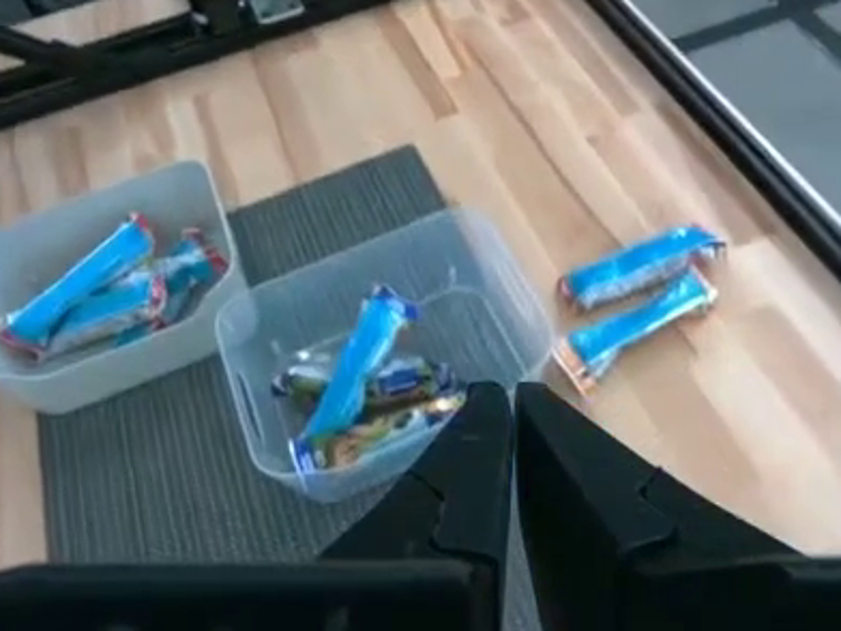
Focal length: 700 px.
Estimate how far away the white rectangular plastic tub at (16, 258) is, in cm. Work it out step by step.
Actual span: about 15.3 cm
Edge pixels: (60, 204), (126, 386)
Span in the image = sqrt((126 - 60)^2 + (386 - 204)^2) = 194 px
Depth = focal length * actual span / span in the image = 700 * 15.3 / 194 = 55.2 cm
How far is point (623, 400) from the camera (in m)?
0.489
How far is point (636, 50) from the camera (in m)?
0.690
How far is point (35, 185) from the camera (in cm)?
66.7
